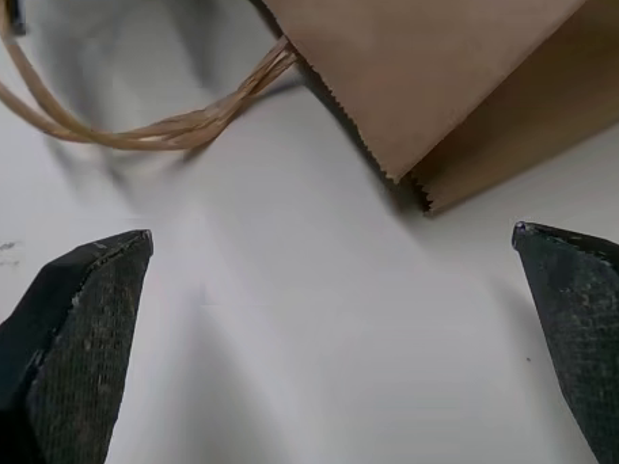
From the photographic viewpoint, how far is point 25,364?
0.196ft

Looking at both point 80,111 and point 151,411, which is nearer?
point 151,411

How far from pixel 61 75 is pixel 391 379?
14.2 cm

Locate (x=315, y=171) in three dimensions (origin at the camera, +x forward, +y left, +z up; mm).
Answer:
(146, -1, 17)

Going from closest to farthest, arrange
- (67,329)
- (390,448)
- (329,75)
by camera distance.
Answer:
(67,329) → (390,448) → (329,75)

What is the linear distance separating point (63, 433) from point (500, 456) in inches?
3.27

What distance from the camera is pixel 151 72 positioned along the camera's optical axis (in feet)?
0.560

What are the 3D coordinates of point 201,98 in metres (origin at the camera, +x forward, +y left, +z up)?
(0.163, 0.034, 0.042)

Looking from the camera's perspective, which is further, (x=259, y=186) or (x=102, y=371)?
(x=259, y=186)

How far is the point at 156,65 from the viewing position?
17.2 centimetres

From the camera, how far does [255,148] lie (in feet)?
0.500

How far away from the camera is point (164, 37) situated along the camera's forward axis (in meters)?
0.179

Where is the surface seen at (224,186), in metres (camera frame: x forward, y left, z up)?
(0.147, 0.024, 0.013)

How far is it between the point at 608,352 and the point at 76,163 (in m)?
0.139

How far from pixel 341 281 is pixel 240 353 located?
0.096 feet

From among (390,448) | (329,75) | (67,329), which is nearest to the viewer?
(67,329)

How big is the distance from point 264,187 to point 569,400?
8.8 cm

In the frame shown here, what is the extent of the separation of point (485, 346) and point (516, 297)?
1.4cm

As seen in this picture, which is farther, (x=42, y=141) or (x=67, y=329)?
(x=42, y=141)

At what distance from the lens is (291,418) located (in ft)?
0.382

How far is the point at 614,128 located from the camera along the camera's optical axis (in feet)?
0.485

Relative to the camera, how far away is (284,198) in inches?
5.65

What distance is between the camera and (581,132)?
14.6 centimetres
